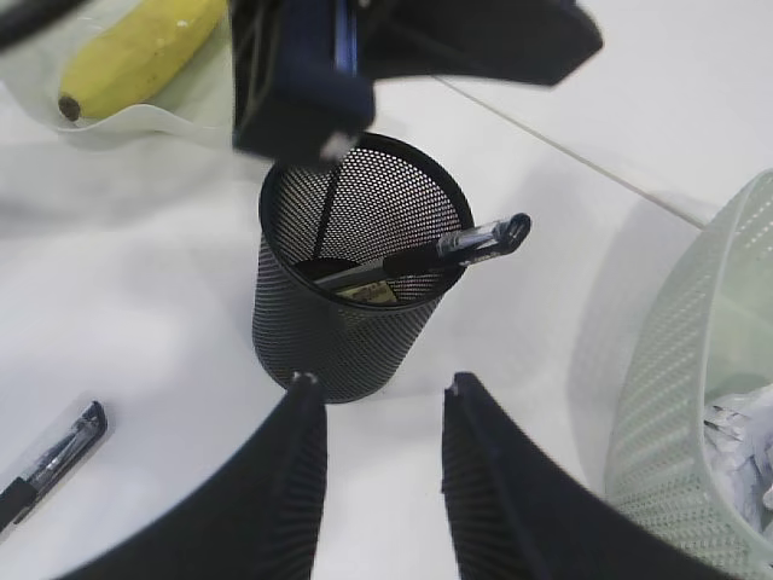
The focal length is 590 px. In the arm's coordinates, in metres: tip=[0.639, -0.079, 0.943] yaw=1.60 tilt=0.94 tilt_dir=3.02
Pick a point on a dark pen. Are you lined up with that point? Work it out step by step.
Dark pen: pixel (423, 255)
Spot straight below the gripper: (307, 500)
Gap right in the picture ≈ 0.031 m
Gap up in the picture ≈ 0.075 m
Picture right, in the arm's axes = (cos(yaw), sin(yaw)) = (cos(1.60), sin(1.60)) = (-0.029, 1.000)
Picture up, in the arm's axes = (-sin(yaw), cos(yaw)) = (-1.000, -0.029)
Move = gap right · picture right + gap up · picture up = 0.031 · (-0.029, 1.000) + 0.075 · (-1.000, -0.029) = (-0.076, 0.029) m
Goal = tip + move = (0.639, -0.079) + (-0.076, 0.029) = (0.563, -0.050) m
Length of the move = √((-0.076)² + 0.029²) = 0.081 m
Lined up (within 0.02 m)? 0.081 ≥ 0.02, so no
